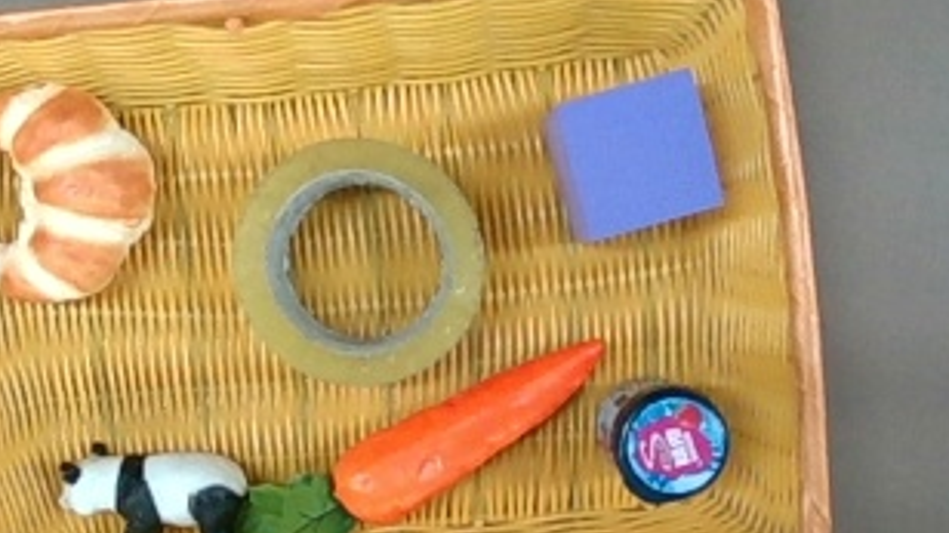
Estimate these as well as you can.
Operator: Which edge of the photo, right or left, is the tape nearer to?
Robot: left
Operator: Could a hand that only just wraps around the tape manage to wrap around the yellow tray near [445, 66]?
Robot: no
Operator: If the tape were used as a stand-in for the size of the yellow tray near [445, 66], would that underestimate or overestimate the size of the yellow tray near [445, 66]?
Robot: underestimate
